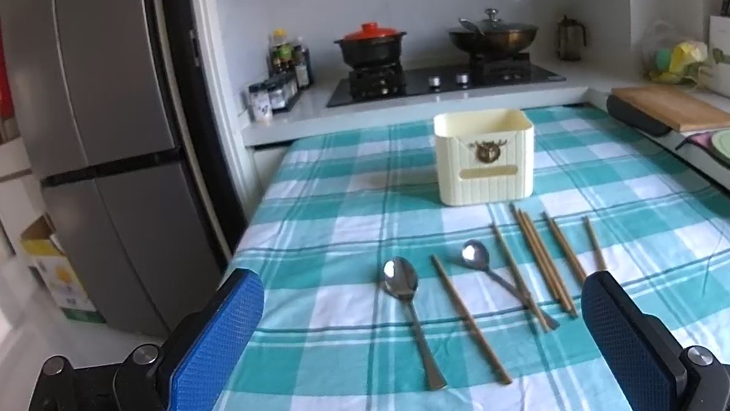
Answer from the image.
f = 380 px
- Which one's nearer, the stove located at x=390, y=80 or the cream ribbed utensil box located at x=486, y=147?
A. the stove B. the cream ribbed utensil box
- B.
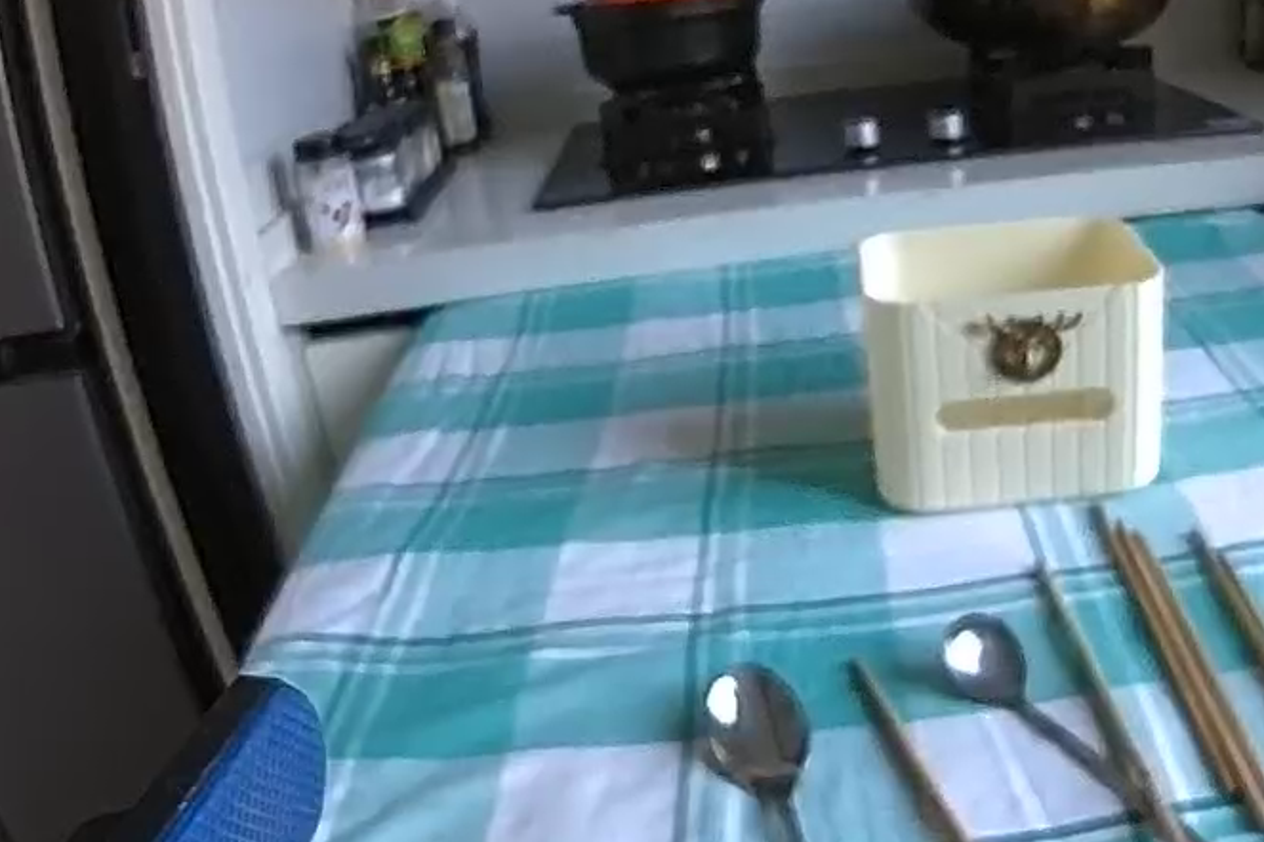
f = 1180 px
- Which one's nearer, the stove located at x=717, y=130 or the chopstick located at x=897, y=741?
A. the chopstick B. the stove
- A.
